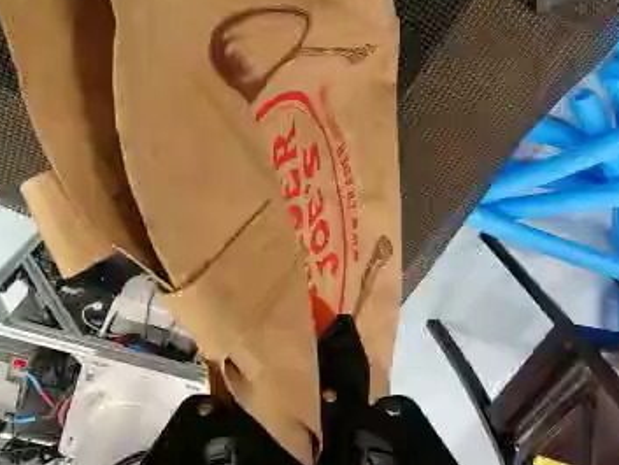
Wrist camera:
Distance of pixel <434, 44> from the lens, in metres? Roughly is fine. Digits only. 0.36
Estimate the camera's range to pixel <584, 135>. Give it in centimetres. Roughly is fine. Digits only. 102
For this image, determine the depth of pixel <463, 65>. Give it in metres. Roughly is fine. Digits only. 0.37
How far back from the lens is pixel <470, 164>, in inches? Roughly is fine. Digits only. 16
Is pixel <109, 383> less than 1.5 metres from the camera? yes
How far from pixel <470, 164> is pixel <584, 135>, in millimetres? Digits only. 800
